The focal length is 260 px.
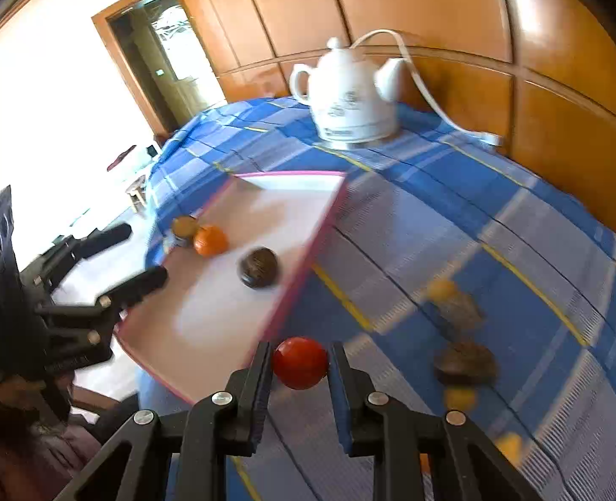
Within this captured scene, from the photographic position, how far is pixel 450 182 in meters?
0.306

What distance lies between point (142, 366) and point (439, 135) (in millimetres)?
558

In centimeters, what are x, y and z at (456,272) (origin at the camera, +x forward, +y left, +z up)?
(22.4, -14.4, -1.8)

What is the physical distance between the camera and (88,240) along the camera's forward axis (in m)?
0.168

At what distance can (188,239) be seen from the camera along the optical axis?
0.993ft

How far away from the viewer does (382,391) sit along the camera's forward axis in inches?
6.74

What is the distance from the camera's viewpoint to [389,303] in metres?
0.221

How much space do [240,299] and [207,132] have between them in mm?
768

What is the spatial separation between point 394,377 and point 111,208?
111.44 inches

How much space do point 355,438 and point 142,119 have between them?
304.7 cm

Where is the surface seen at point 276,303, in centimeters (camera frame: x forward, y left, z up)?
(21.0, 2.6, -4.4)

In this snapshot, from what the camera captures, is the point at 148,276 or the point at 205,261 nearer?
the point at 148,276

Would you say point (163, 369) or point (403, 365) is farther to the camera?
point (163, 369)

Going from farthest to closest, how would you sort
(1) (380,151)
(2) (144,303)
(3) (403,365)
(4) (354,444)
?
(1) (380,151) > (2) (144,303) > (3) (403,365) > (4) (354,444)

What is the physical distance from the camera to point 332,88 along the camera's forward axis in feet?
1.175

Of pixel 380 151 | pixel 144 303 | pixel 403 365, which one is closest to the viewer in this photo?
pixel 403 365

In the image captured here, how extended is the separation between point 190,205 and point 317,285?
0.294 metres

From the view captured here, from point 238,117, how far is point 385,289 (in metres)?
0.815

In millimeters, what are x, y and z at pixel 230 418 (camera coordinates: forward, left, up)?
(67, 24, -52)

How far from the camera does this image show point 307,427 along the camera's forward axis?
0.163m

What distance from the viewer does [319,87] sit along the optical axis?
37.3cm

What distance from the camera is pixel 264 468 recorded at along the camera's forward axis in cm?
14.6

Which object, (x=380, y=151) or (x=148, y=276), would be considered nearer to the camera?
(x=148, y=276)
